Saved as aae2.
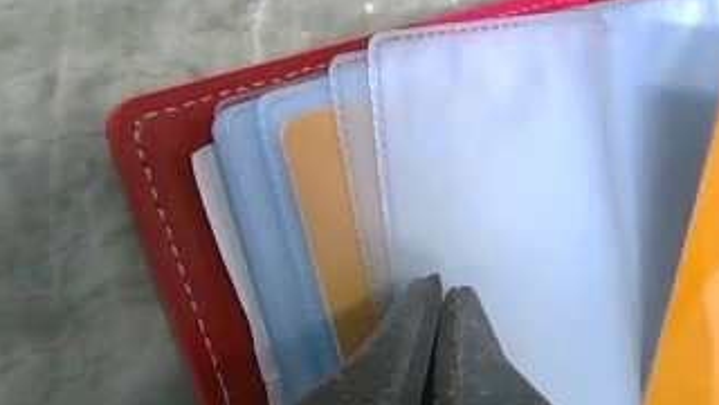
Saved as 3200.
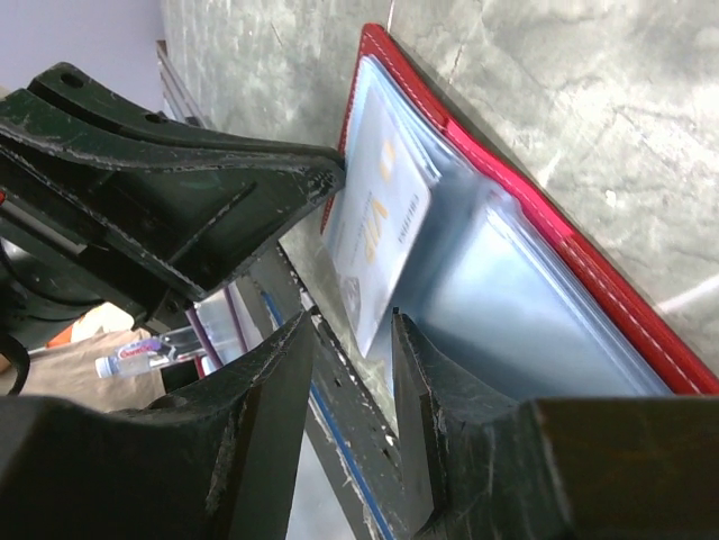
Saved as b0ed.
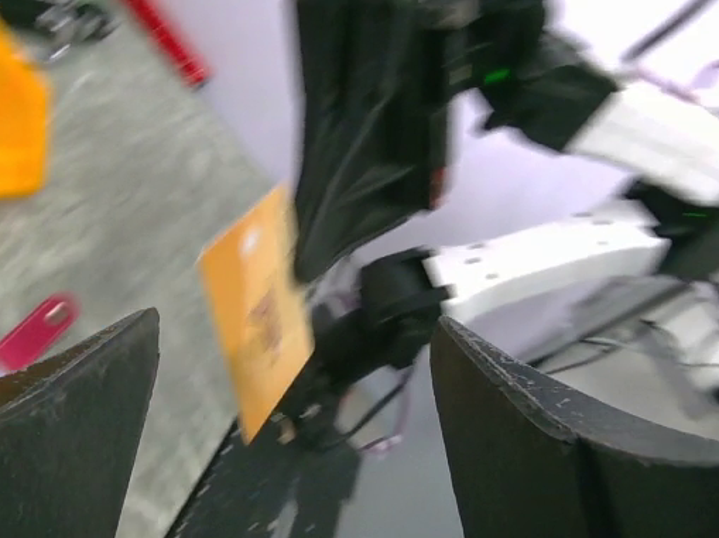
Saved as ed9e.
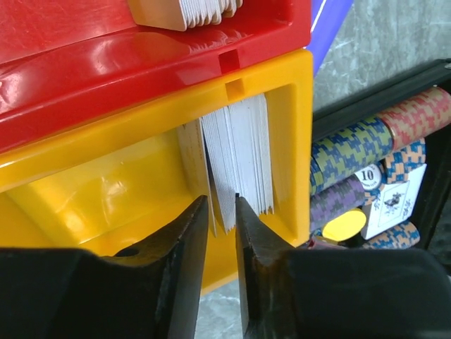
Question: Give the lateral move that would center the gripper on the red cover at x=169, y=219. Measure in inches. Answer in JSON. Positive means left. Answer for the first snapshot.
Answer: {"left_in": 1.5}

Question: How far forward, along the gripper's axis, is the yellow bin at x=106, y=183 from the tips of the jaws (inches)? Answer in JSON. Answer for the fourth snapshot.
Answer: {"estimate_in": 1.0}

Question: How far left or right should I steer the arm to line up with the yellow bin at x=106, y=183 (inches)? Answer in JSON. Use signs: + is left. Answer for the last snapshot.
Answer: {"left_in": 3.0}

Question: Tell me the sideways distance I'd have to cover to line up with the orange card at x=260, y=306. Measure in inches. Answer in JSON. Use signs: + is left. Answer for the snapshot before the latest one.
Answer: {"left_in": 0.6}

